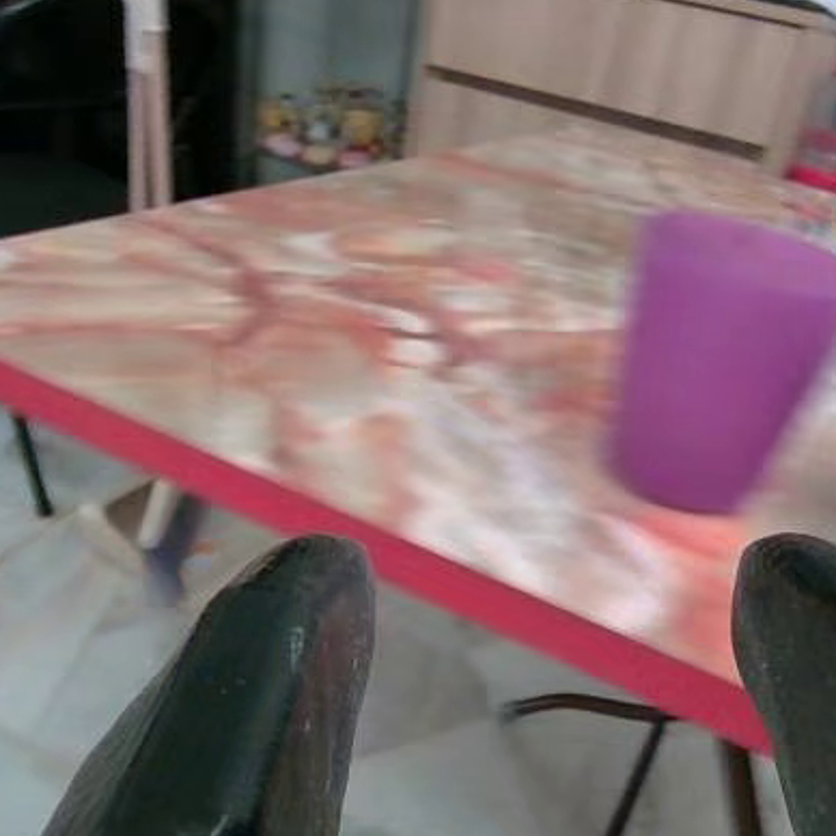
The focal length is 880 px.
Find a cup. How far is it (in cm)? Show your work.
Location: (729, 360)
Endpoints: (625, 341), (807, 394)
Size in pixels = √((807 - 625)² + (394 - 341)²) = 190 px
Physical size ≈ 5.8 cm
Distance from the camera = focal length × physical size / size in pixels = 880 × 5.8 / 190 = 26.9 cm
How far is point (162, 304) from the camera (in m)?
0.345
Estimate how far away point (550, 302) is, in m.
0.435
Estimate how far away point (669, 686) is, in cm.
22.9
